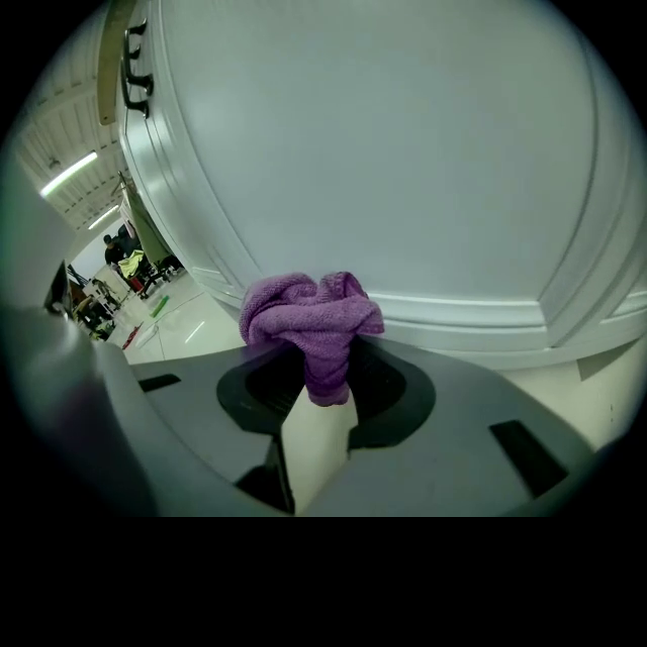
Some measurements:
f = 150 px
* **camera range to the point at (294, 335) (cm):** 8
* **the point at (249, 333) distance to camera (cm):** 9
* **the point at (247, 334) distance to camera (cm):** 9
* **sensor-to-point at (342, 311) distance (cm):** 8
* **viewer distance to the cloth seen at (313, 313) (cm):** 8
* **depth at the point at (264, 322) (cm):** 8
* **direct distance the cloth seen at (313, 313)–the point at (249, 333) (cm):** 5
